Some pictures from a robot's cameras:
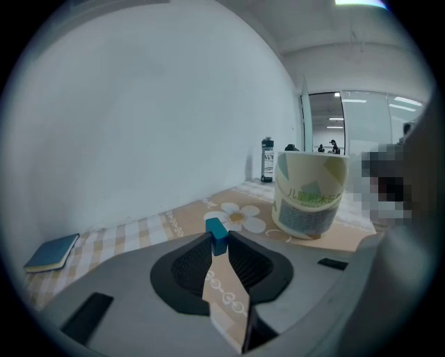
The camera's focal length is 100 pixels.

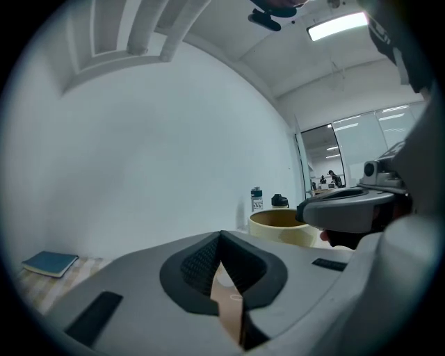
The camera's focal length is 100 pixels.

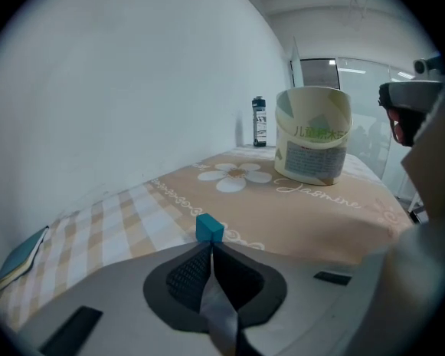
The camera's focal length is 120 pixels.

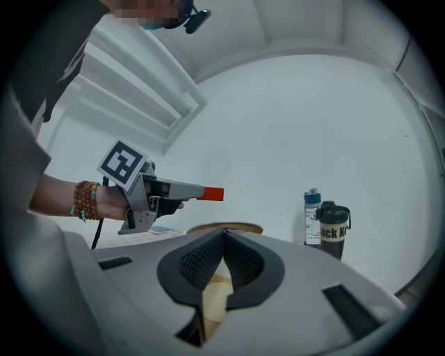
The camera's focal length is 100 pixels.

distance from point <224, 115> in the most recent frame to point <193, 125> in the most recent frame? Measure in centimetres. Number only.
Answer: 30.6
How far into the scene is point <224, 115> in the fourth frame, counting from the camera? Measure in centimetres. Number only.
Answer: 76.0
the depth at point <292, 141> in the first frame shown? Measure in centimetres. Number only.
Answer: 138.4
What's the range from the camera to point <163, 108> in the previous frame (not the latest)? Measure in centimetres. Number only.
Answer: 29.8
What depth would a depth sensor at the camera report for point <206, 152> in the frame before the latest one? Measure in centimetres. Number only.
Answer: 47.2
